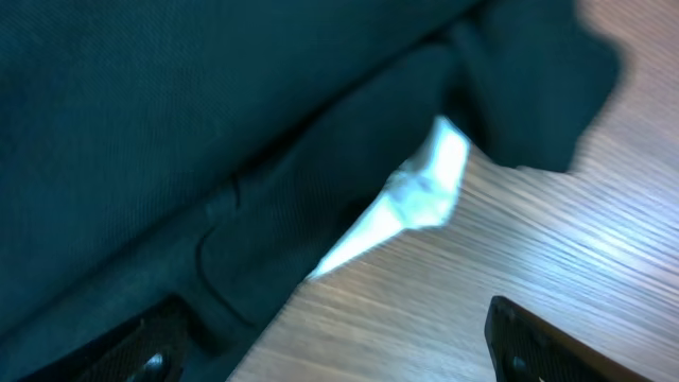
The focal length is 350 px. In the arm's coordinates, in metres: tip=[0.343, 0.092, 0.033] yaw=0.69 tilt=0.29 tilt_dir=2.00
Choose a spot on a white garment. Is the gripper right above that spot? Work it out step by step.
White garment: at (416, 201)
Going straight down, the gripper lands at: (330, 261)
Offset right in the image ≈ 0.033 m
Offset up in the image ≈ 0.023 m
Image right, in the arm's axes = (cos(yaw), sin(yaw)) = (cos(0.69), sin(0.69)) = (0.771, 0.637)
Image up, in the arm's axes = (-sin(yaw), cos(yaw)) = (-0.637, 0.771)
Move = offset right · image right + offset up · image up = 0.033 · (0.771, 0.637) + 0.023 · (-0.637, 0.771) = (0.011, 0.039) m
New position = tip + move = (0.343, 0.092) + (0.011, 0.039) = (0.354, 0.131) m
Distance to move = √(0.011² + 0.039²) = 0.041 m
Lined up (within 0.02 m)? 0.041 ≥ 0.02, so no
